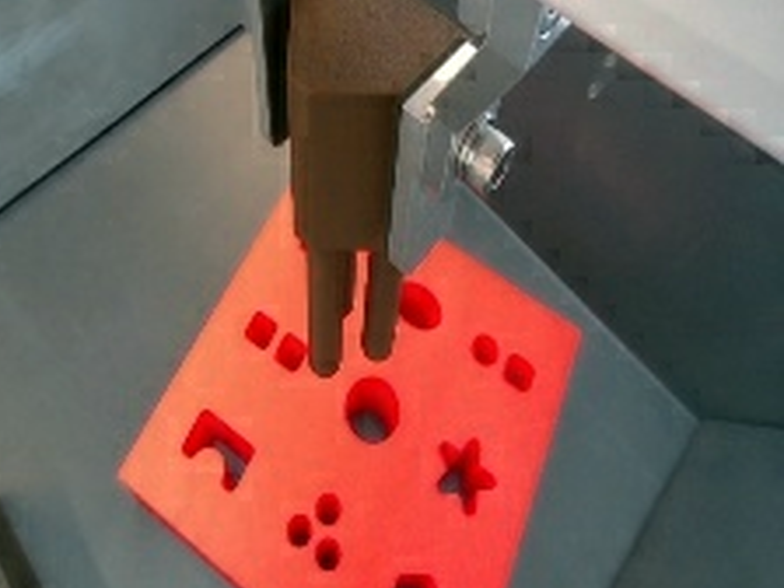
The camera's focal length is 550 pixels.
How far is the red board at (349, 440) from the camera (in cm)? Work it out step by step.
Actual span ≈ 23.2 cm
Edge pixels: (193, 347), (520, 542)
Span in pixels = √((520 − 193)² + (542 − 347)²) = 381 px
Distance = focal length × actual span / span in pixels = 550 × 23.2 / 381 = 33.5 cm
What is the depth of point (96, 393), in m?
0.41
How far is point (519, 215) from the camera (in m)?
0.47
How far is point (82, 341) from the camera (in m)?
0.43
